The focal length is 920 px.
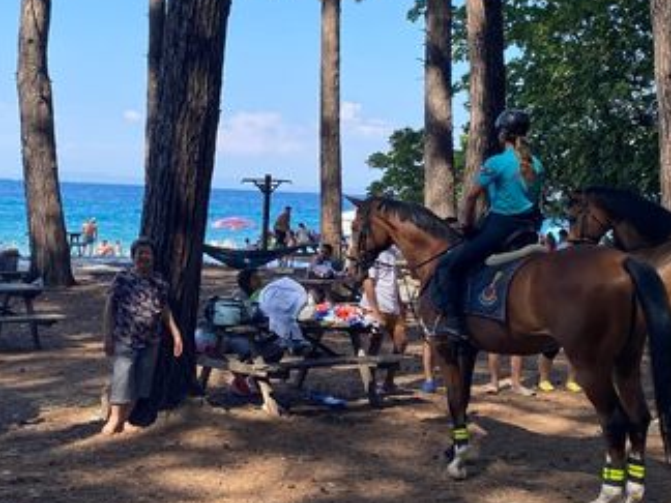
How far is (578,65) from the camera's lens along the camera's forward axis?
20.3 metres

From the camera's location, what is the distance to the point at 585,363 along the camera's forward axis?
6790mm

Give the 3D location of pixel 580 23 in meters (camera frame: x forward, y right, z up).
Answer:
(20.83, 5.39, 5.04)

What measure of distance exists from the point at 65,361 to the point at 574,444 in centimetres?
683

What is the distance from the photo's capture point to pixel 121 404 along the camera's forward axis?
8318mm

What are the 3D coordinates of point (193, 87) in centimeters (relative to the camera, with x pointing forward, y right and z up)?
(890, -139, 160)

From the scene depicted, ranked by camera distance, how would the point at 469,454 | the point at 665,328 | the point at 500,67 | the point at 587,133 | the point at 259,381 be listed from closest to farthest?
the point at 665,328
the point at 469,454
the point at 259,381
the point at 500,67
the point at 587,133

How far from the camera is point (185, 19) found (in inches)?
348

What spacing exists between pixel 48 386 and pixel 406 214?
4988 mm

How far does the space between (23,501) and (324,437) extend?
294cm

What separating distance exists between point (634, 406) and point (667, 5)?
22.7ft

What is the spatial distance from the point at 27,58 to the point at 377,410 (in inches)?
522

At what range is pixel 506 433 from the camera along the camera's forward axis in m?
9.01

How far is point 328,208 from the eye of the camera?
874 inches

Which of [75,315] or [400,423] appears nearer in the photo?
[400,423]

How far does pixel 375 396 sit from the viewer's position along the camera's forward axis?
9843 millimetres

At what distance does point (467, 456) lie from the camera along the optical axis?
7651 millimetres

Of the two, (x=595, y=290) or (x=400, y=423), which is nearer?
(x=595, y=290)

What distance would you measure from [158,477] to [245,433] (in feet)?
4.66

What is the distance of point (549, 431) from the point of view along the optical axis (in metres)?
9.17

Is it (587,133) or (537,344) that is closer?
(537,344)

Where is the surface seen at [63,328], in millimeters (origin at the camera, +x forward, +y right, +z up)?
(15148, -4567, -1289)

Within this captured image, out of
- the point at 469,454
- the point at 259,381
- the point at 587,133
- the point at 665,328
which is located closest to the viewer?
the point at 665,328
